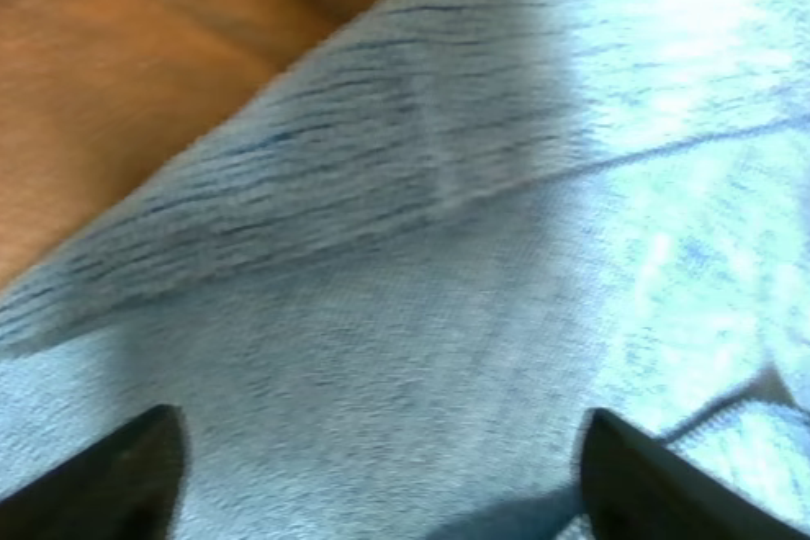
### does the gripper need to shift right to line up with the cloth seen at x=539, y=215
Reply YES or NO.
YES

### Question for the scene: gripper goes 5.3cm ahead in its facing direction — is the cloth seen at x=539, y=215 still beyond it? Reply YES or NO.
YES

